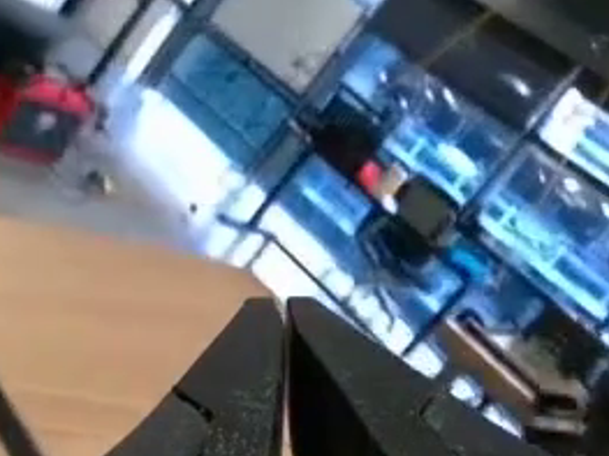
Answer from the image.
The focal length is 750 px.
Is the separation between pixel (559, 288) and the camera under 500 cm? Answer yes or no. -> yes
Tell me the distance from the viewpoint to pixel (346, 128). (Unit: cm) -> Close to 419.5 cm.
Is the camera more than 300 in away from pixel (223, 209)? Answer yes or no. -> no
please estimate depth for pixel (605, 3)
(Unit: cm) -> The camera is 384.9 cm from pixel (605, 3).
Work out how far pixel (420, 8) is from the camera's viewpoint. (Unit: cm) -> It's roughly 410.3 cm from the lens.
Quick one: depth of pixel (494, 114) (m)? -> It's 3.980 m away.
